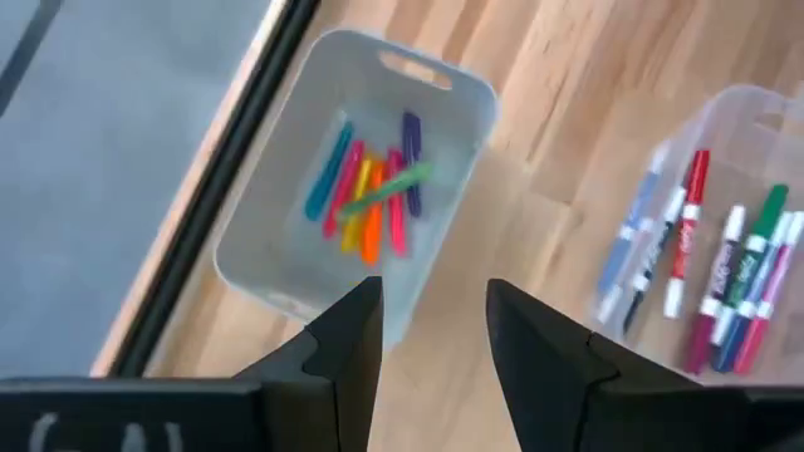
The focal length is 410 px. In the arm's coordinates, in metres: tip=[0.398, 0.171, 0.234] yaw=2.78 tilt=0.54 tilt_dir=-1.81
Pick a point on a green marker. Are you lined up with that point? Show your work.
Green marker: at (774, 201)
Where the gripper would land: (439, 306)
Error right in the image ≈ 0.260 m
Error up in the image ≈ 0.077 m
Image right, in the arm's axes = (cos(yaw), sin(yaw)) = (cos(2.78), sin(2.78)) = (-0.935, 0.354)
Image up, in the arm's axes = (-sin(yaw), cos(yaw)) = (-0.354, -0.935)
Move = error right × image right + error up × image up = 0.260 × (-0.935, 0.354) + 0.077 × (-0.354, -0.935) = (-0.270, 0.020) m
Target = tip + move = (0.398, 0.171) + (-0.270, 0.020) = (0.128, 0.191) m
Distance to move = √((-0.270)² + 0.020²) = 0.271 m
Lined up (within 0.02 m)? 0.271 ≥ 0.02, so no
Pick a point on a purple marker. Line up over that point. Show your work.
Purple marker: at (411, 123)
Where the gripper would land: (439, 306)
Error right in the image ≈ -0.020 m
Error up in the image ≈ 0.147 m
Image right, in the arm's axes = (cos(yaw), sin(yaw)) = (cos(2.78), sin(2.78)) = (-0.935, 0.354)
Image up, in the arm's axes = (-sin(yaw), cos(yaw)) = (-0.354, -0.935)
Move = error right × image right + error up × image up = -0.020 × (-0.935, 0.354) + 0.147 × (-0.354, -0.935) = (-0.033, -0.145) m
Target = tip + move = (0.398, 0.171) + (-0.033, -0.145) = (0.365, 0.026) m
Distance to move = √((-0.033)² + (-0.145)²) = 0.149 m
Lined up before the move (within 0.02 m)? 0.149 ≥ 0.02, so no
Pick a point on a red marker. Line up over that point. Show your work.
Red marker: at (691, 212)
Where the gripper would land: (439, 306)
Error right in the image ≈ 0.193 m
Error up in the image ≈ 0.067 m
Image right, in the arm's axes = (cos(yaw), sin(yaw)) = (cos(2.78), sin(2.78)) = (-0.935, 0.354)
Image up, in the arm's axes = (-sin(yaw), cos(yaw)) = (-0.354, -0.935)
Move = error right × image right + error up × image up = 0.193 × (-0.935, 0.354) + 0.067 × (-0.354, -0.935) = (-0.204, 0.006) m
Target = tip + move = (0.398, 0.171) + (-0.204, 0.006) = (0.194, 0.177) m
Distance to move = √((-0.204)² + 0.006²) = 0.204 m
Lined up before the move (within 0.02 m)? 0.204 ≥ 0.02, so no
